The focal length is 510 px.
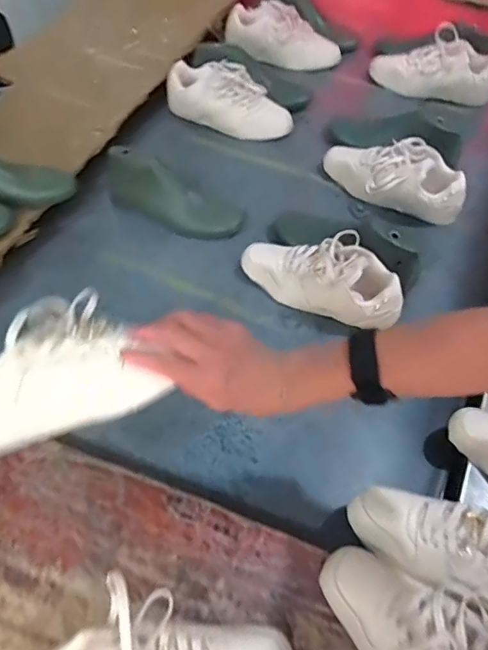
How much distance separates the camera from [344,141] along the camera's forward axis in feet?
3.466

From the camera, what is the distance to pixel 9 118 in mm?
1200

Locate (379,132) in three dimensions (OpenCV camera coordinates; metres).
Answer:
(0.270, -0.384, 1.012)

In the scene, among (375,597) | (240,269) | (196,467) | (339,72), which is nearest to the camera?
(375,597)

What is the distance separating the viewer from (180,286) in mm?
847

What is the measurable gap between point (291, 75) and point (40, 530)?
102.8 cm

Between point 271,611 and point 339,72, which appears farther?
point 339,72

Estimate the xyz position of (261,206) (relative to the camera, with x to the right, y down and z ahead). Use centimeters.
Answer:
(3.6, -23.9, 102.6)

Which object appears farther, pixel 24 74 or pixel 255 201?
pixel 24 74

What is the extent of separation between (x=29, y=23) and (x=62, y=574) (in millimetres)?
2148

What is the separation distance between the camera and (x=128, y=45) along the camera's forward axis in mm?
1176

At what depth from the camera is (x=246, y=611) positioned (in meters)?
0.542

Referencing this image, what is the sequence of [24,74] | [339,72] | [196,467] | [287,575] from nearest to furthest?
[287,575]
[196,467]
[24,74]
[339,72]

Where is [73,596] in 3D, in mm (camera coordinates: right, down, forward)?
(-186, 297, 553)

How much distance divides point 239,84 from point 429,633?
99.8cm

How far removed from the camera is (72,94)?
1196 millimetres

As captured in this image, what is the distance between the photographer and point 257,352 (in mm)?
445

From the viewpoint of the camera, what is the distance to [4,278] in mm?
856

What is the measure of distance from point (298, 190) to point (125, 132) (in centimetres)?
38.7

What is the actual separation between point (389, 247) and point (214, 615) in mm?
570

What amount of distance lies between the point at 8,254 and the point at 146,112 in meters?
0.446

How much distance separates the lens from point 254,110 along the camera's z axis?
106.2 centimetres

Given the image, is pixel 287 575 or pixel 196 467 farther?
pixel 196 467
